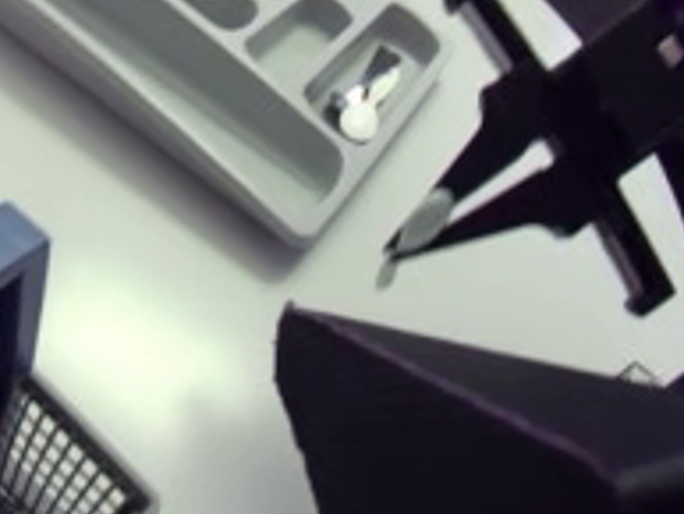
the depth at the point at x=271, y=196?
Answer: 46.9 cm
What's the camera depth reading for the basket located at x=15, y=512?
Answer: 32.5 cm
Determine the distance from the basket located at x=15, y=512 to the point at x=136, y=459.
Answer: 7.1 cm
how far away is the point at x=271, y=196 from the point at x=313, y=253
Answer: 5.6 cm
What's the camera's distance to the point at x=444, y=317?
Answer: 52.6 cm
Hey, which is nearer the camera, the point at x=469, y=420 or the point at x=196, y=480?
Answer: The point at x=469, y=420
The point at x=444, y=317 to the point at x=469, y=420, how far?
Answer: 46.2 cm
